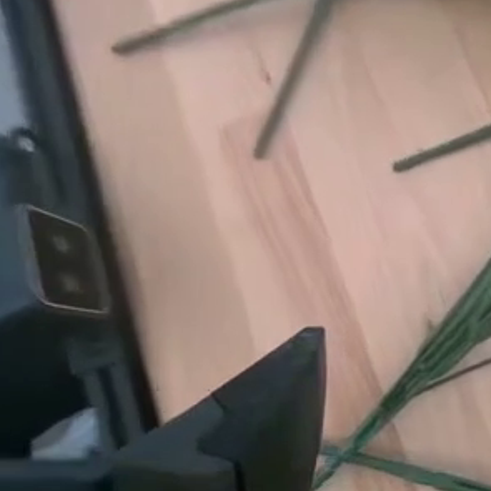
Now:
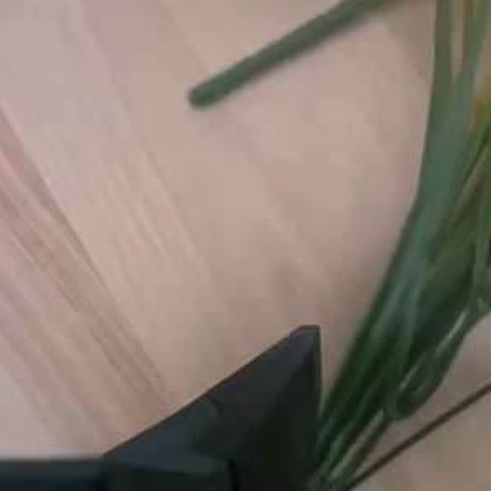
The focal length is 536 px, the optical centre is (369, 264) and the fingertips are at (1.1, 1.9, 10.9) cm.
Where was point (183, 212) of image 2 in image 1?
[379, 222]
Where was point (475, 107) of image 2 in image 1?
out of view
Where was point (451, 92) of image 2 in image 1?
out of view
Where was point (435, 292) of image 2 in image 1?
out of view
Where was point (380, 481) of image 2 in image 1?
[456, 386]
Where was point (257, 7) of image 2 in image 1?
[436, 125]
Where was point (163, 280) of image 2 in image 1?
[362, 253]
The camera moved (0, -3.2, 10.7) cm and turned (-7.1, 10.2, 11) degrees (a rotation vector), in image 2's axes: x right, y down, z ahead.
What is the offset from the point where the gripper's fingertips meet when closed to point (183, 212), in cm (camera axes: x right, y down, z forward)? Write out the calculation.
Match in image 1: (379, 222)
Lens distortion: small
Without the rotation = (379, 222) rotated by (7.1, -10.2, -11) degrees = (268, 161)
Parallax in x = 268 − 183 = 85 px
Pixels from centre = 268 − 369 = -101 px
Depth = (focal length × move right − pixels from centre × move ahead) ÷ parallax = (536 × 0 − (-101) × 10.7) ÷ 85 = (0 − (-1080.7)) ÷ 85 = 1080.7 ÷ 85 = 12.7 cm
Right of the camera = (x − centre x) × depth ÷ focal length = (183 − 369) × 12.7 ÷ 536 = -4.4 cm
Down from the camera = (y − centre y) × depth ÷ focal length = (212 − 264) × 12.7 ÷ 536 = -1.2 cm
From the fingertips = (right, down, depth) − fingertips = (-4.4, -1.2, 12.7) − (1.1, 1.9, 10.9) = (-5.5, -3.1, 1.8) cm
Would the fingertips close on that exact spot? no
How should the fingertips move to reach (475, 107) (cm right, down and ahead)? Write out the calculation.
Match in image 1: out of view, so can't triangulate
Depth ≈ 13.2 cm
Right of the camera = (x − centre x) × depth ÷ focal length = (475 − 369) × 13.2 ÷ 536 = 2.6 cm
Down from the camera = (y − centre y) × depth ÷ focal length = (107 − 264) × 13.2 ÷ 536 = -3.9 cm
From the fingertips = (right, down, depth) − fingertips = (2.6, -3.9, 13.2) − (1.1, 1.9, 10.9) = (1.5, -5.8, 2.3) cm
Would the fingertips close on that exact spot? no
